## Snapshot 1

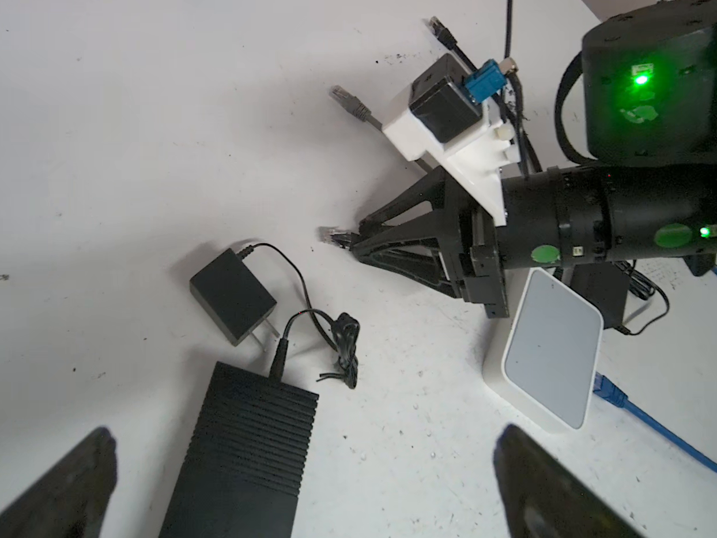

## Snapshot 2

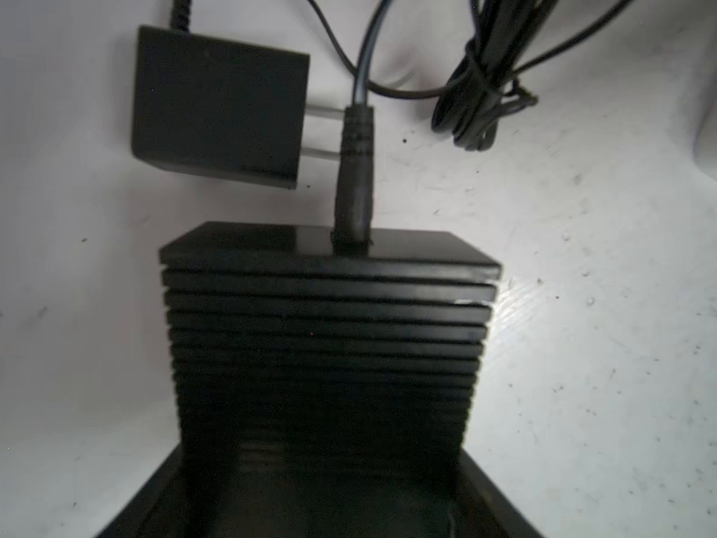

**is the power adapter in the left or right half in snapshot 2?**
left

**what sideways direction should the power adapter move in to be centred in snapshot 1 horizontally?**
right

